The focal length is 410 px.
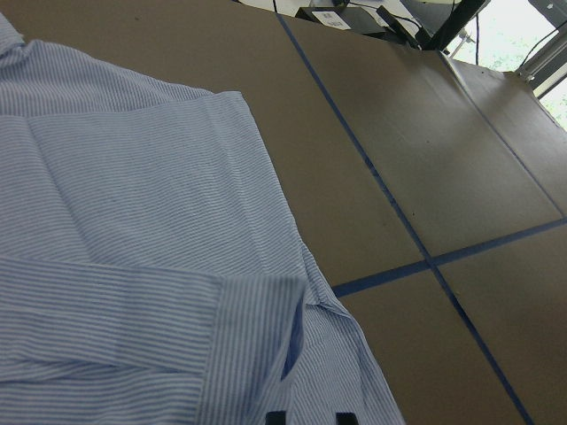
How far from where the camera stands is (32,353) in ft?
0.654

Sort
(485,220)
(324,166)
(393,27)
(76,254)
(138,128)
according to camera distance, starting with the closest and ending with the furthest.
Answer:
(76,254)
(138,128)
(324,166)
(485,220)
(393,27)

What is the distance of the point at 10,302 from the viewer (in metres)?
0.210

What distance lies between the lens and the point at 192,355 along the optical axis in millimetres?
231

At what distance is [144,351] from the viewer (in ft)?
0.729

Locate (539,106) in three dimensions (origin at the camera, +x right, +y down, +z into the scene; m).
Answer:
(0.622, -0.263, 0.997)

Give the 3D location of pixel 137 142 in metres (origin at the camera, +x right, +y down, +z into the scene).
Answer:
(-0.113, -0.056, 0.318)

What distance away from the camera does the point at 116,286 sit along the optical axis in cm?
23.8

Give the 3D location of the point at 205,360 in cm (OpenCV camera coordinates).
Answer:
(-4.4, 8.2, 23.2)

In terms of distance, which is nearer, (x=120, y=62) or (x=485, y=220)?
(x=120, y=62)

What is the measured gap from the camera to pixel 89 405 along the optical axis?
201 mm

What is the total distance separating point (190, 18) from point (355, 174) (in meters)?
0.253

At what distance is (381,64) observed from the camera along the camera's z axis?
25.75 inches

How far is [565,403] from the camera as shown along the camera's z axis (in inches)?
15.47

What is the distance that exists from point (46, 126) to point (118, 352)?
17.0cm

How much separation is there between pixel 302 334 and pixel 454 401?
0.514 feet

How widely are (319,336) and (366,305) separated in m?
0.064

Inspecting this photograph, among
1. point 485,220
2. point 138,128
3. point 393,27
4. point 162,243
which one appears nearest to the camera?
point 162,243

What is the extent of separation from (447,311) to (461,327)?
0.018 m

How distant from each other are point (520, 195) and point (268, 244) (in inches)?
19.20

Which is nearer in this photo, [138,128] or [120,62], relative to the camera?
[138,128]

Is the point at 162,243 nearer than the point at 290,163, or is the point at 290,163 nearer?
the point at 162,243

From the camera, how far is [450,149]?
0.597m
